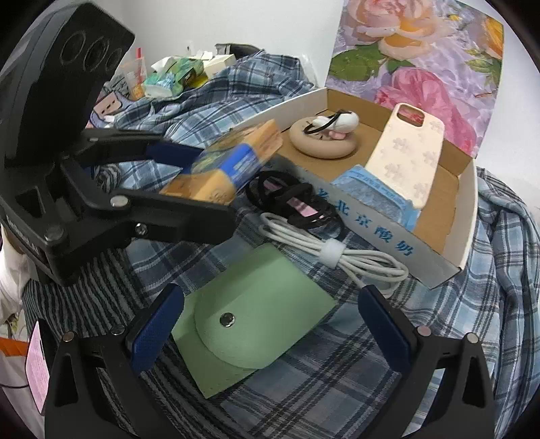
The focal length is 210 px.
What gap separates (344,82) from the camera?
29.2 cm

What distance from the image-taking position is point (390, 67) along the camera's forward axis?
0.213 m

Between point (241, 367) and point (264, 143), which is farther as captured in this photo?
point (264, 143)

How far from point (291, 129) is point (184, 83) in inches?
13.89

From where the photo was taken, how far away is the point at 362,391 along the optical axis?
3.45 inches

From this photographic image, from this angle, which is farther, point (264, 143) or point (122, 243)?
point (264, 143)

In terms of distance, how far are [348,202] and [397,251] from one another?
0.052 meters

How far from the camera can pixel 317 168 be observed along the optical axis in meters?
0.208

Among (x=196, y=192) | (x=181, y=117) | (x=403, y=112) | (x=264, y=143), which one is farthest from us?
(x=181, y=117)

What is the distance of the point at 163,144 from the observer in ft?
0.439

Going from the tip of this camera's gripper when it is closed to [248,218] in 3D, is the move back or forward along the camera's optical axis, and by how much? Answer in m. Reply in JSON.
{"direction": "forward", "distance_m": 0.047}

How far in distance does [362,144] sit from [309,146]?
0.252 feet

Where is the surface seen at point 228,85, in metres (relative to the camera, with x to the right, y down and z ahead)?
(-0.082, -0.285, 0.346)

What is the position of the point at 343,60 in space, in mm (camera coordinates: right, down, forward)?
(134, -299, 270)

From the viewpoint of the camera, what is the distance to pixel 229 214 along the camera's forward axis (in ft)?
0.275

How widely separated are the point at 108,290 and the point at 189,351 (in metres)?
0.081

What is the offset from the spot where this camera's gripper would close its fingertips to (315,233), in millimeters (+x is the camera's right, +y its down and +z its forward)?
(35, -30, 33)

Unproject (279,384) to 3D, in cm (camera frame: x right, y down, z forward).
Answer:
(0.6, 9.4, 9.6)

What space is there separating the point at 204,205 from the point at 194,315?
7.9 centimetres

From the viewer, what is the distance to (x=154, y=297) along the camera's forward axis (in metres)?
0.135

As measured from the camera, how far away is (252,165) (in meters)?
0.110

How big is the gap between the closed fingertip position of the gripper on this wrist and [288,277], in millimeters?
12

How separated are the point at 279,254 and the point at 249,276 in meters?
0.026

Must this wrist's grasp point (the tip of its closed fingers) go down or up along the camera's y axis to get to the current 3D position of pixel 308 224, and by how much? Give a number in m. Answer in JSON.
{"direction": "up", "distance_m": 0.037}

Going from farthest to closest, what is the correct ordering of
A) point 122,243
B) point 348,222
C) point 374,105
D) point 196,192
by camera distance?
point 374,105 > point 348,222 > point 196,192 > point 122,243

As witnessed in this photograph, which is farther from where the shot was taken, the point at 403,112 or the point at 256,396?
the point at 403,112

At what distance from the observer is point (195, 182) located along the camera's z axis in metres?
0.100
